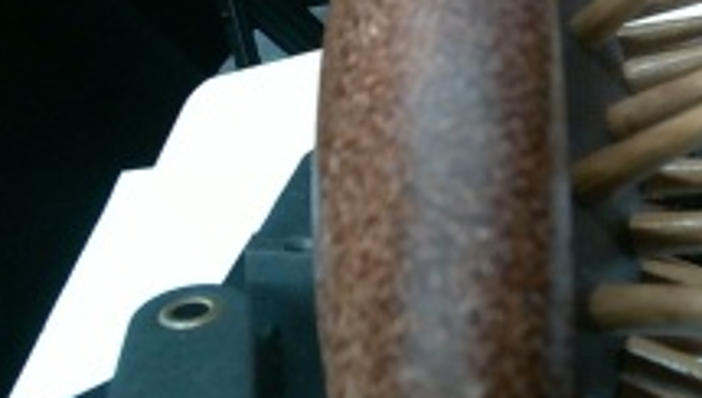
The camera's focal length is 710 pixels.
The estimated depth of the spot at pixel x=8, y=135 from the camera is 1.301 m.
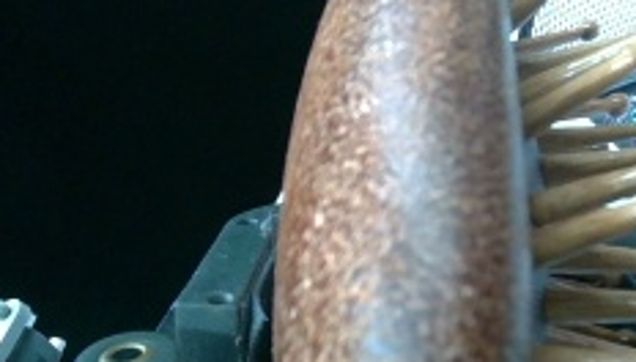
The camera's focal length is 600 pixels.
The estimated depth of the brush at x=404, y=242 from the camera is 0.051 m.
